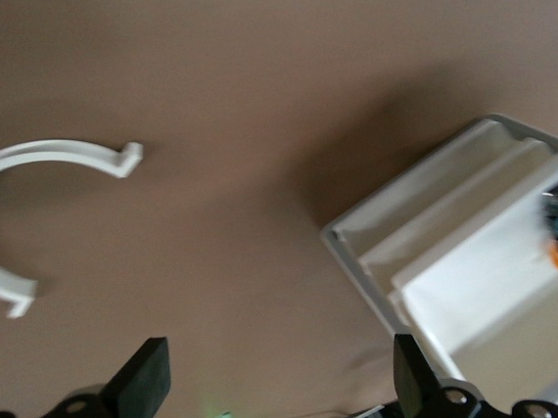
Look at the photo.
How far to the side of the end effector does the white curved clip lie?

25.6 centimetres to the left

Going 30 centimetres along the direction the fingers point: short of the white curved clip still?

no

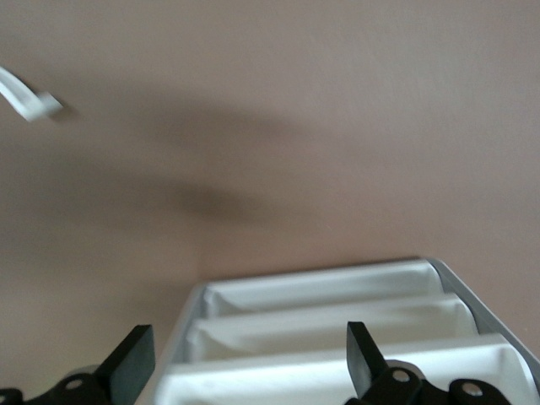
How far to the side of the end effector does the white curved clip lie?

21.9 centimetres to the left

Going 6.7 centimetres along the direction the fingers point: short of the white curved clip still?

yes

